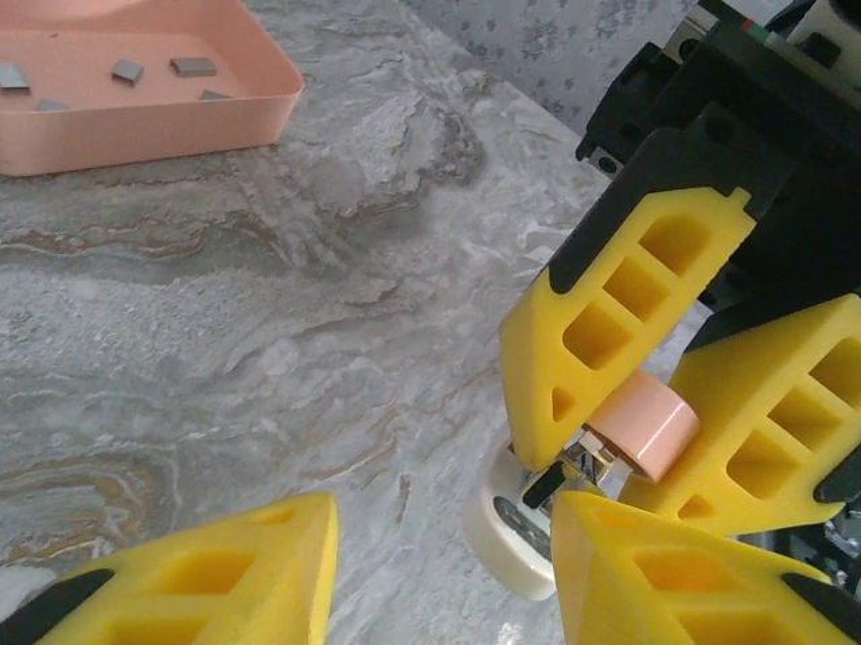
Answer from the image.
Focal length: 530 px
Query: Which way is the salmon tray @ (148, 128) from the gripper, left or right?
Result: Left.
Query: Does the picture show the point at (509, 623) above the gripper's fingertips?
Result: No.
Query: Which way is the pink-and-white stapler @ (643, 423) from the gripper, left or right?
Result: Right.
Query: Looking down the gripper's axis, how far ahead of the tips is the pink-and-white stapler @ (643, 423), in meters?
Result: 0.015 meters.
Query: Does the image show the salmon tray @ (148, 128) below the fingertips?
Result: No.
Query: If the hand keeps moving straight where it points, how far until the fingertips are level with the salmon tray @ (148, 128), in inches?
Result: 8.8 inches.
